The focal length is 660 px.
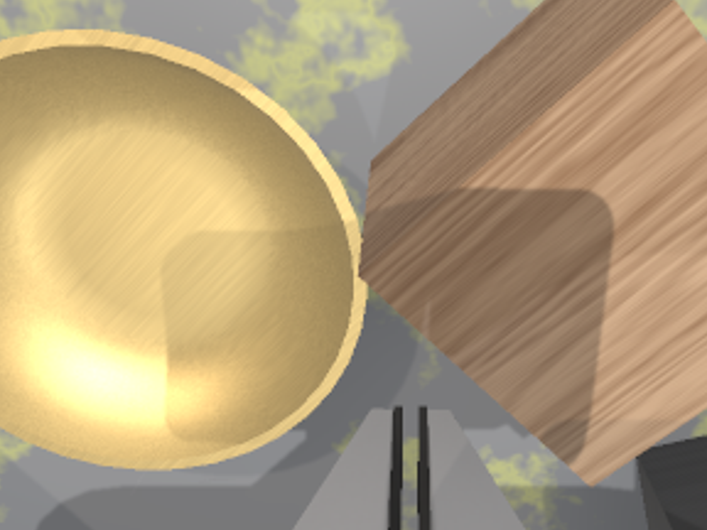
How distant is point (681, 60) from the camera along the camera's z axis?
0.09 meters

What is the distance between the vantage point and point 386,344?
0.611 ft

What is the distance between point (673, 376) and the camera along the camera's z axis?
112 mm

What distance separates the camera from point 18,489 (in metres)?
0.22

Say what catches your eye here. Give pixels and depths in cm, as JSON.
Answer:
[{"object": "bowl", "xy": [116, 249], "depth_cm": 17.3}, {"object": "cube", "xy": [605, 229], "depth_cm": 10.1}]

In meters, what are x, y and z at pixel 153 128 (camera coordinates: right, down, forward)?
(-0.046, -0.032, 0.158)

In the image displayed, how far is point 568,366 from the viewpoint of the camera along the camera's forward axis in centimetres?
11.3

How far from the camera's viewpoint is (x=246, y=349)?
18.1 cm

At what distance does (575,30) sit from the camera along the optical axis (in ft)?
0.36

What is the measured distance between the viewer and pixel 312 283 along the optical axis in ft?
0.55
